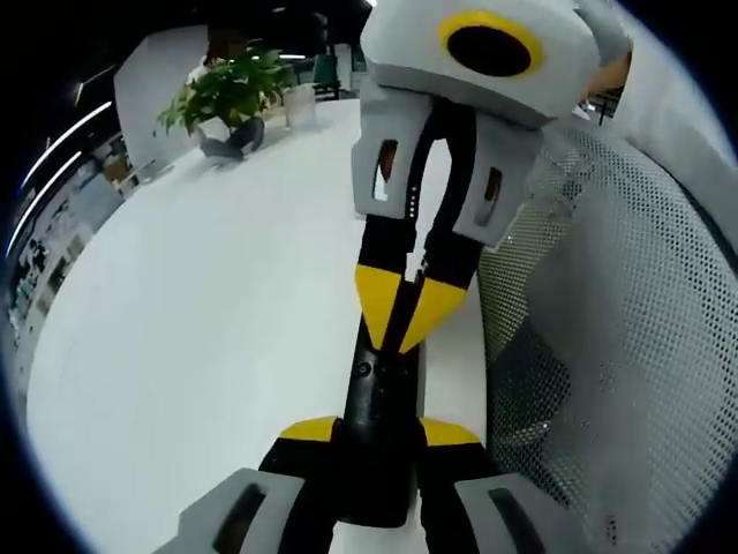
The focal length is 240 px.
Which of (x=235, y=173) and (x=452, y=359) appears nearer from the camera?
(x=452, y=359)

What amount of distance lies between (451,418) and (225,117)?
711 millimetres

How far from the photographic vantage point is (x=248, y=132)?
1.403 ft

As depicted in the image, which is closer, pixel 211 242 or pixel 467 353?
pixel 467 353

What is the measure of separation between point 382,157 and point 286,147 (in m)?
0.492

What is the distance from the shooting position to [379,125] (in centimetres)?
8.9

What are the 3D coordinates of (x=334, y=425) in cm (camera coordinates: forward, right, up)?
(9.9, -2.1, -5.9)

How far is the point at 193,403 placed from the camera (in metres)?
0.127

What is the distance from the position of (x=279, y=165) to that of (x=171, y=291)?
11.68 inches

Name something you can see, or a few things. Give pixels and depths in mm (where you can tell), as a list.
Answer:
- white cup (298,104): 474 mm
- large white table (208,300): 185 mm
- potted green plant (226,99)

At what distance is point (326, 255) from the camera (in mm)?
215

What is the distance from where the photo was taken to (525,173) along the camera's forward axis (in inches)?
3.45

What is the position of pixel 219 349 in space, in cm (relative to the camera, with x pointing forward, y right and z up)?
(15.7, -12.5, -4.1)

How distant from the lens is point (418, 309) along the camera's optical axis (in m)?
0.122

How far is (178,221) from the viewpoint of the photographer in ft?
0.938

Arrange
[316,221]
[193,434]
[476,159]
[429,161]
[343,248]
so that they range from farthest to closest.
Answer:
[429,161]
[316,221]
[343,248]
[193,434]
[476,159]

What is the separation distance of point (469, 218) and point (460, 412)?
0.110 m

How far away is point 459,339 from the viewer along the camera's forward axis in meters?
0.162
